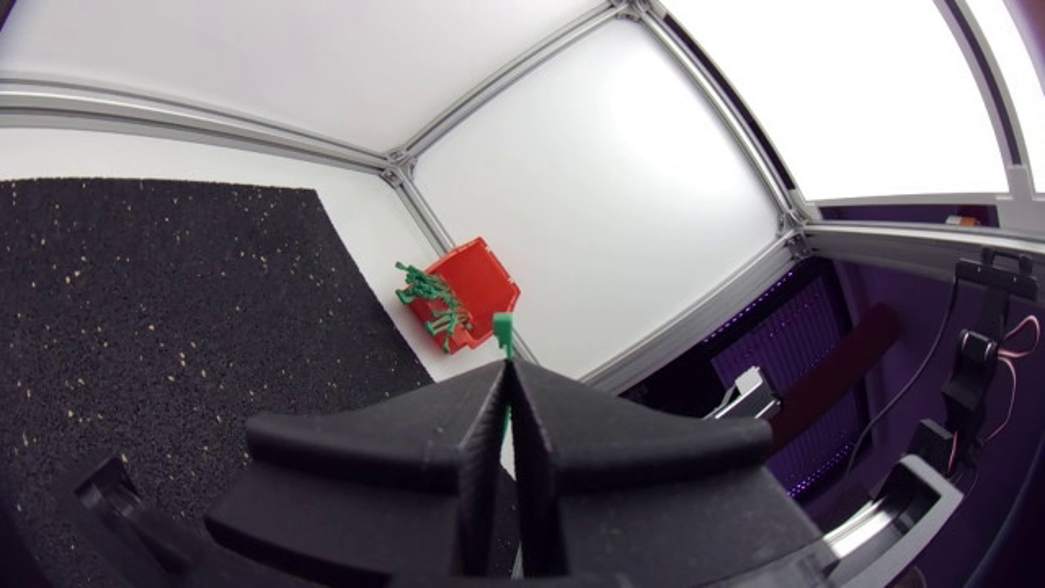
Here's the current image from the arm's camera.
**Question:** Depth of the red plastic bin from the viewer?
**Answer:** 75.3 centimeters.

